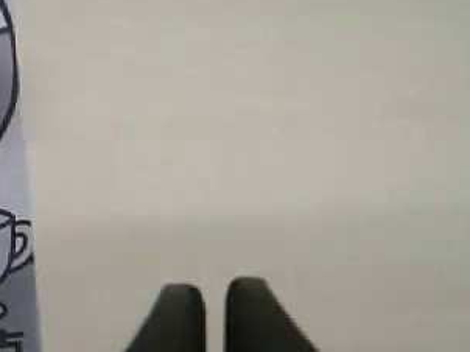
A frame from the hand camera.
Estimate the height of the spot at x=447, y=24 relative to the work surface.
0.0 cm
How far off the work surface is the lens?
29.5 cm
